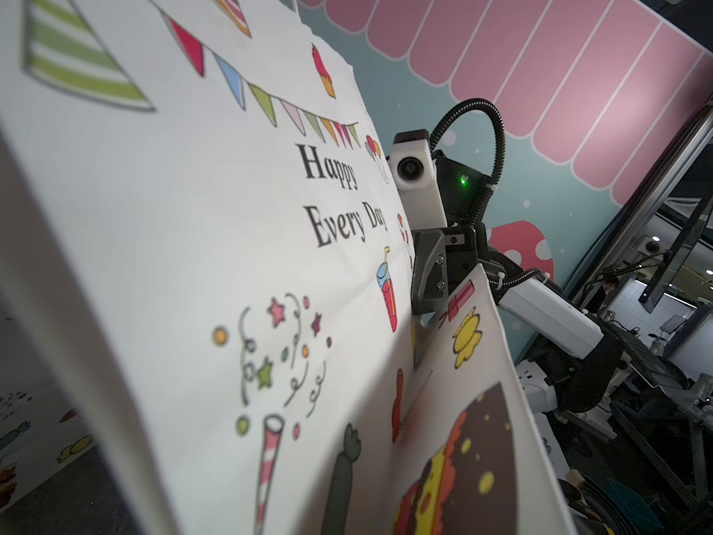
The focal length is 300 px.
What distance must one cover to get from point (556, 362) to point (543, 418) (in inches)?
24.40

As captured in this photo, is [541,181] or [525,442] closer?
[525,442]

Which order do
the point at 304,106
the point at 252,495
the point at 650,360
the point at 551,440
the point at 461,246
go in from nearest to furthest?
the point at 252,495
the point at 304,106
the point at 461,246
the point at 650,360
the point at 551,440

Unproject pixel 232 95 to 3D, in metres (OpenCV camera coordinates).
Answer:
(-0.032, -0.042, 0.081)

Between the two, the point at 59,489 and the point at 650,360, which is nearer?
the point at 59,489

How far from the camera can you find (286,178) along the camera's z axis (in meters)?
0.095

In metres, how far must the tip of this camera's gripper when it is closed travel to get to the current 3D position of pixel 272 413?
0.040

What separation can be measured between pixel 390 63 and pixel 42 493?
0.800m

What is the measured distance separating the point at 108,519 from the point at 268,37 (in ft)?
1.527

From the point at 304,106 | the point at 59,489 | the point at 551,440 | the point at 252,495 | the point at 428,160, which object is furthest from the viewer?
the point at 551,440

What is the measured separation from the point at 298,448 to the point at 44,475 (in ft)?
1.478

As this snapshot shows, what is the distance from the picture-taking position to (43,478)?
361 mm

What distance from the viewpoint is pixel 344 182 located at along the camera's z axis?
5.36 inches

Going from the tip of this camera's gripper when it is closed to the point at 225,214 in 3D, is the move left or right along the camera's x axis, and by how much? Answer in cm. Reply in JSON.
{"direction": "left", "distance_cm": 3.8}

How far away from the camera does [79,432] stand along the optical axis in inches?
14.58

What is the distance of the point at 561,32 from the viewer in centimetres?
55.0

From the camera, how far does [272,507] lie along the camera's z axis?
6.7cm

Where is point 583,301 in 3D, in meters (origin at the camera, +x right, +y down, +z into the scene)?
(0.517, 0.073, 0.627)

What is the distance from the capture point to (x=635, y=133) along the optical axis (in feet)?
1.845

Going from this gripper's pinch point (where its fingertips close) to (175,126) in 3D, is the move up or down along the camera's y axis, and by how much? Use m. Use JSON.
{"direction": "up", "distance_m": 0.073}

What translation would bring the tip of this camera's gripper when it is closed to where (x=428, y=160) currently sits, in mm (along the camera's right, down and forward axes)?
(47, -127, 132)

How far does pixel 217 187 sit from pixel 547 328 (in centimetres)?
44.4

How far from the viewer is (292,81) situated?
124mm

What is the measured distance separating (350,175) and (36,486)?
466 mm

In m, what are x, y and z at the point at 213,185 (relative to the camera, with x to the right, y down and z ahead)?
(-0.029, -0.016, 0.066)

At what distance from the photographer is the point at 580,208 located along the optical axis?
2.027ft
